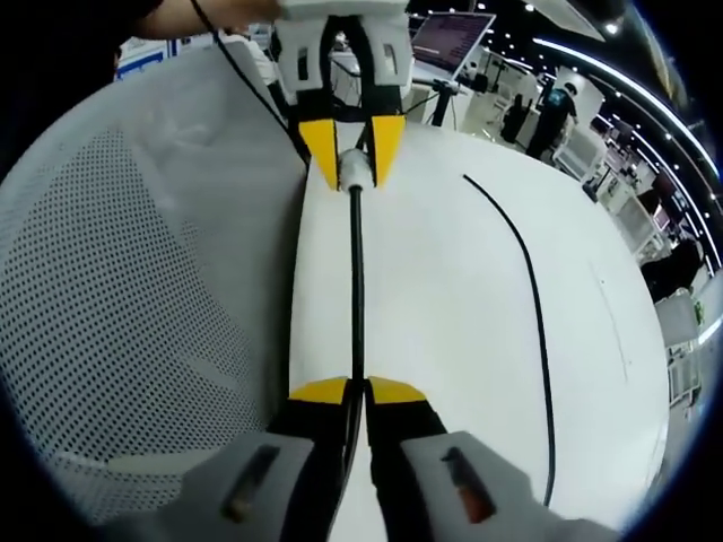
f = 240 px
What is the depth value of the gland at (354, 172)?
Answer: Close to 13.3 centimetres.
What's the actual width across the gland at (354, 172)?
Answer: About 1.9 centimetres across.
